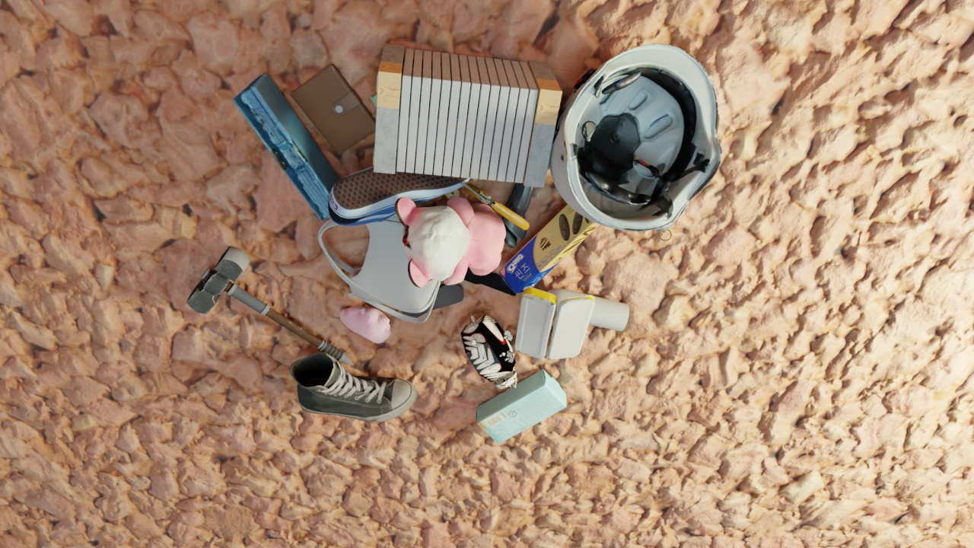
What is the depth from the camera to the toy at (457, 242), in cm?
109.8
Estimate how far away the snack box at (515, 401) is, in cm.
139.3
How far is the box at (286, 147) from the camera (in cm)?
108.6
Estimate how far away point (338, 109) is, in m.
1.09
